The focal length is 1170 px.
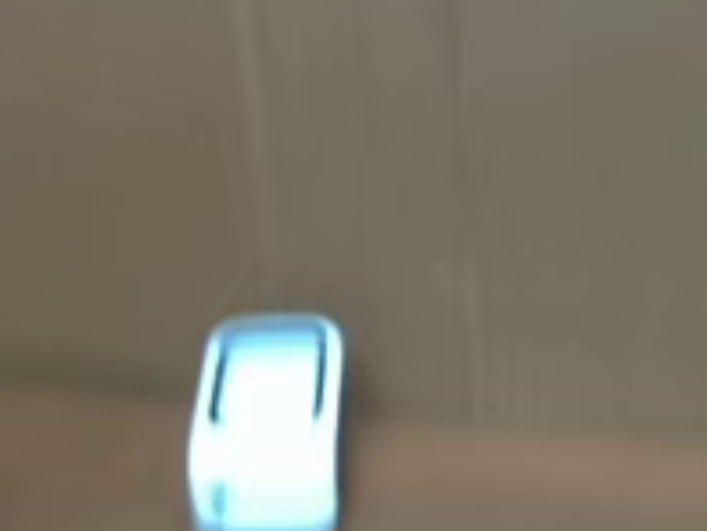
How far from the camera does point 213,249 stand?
845 mm

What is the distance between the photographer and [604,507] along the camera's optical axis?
0.72m

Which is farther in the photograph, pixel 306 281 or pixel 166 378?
pixel 166 378

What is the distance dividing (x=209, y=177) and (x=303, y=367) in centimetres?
15.7

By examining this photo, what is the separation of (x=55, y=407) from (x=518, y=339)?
358mm

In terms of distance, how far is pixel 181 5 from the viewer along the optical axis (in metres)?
0.77

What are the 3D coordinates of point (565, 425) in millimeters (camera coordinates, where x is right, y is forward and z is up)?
(150, 809, -113)

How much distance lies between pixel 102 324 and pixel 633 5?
1.533 ft

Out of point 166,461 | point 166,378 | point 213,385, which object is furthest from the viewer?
point 166,378

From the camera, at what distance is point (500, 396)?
81.9 cm

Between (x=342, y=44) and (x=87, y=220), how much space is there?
9.79 inches

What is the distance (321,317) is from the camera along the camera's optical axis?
839mm

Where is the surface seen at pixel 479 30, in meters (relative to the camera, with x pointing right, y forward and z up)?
(0.077, 0.714, 0.142)

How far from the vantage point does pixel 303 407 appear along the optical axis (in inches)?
28.86

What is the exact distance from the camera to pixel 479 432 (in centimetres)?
81.2

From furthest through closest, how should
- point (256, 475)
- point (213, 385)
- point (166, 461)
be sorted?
point (166, 461), point (213, 385), point (256, 475)

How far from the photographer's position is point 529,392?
81.1 centimetres

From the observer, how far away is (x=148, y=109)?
2.669ft

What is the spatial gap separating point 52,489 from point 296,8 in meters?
0.36

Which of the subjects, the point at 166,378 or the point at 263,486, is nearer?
the point at 263,486

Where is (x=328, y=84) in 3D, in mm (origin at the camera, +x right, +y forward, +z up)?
(-15, 762, 116)

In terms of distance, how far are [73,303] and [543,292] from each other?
14.47 inches
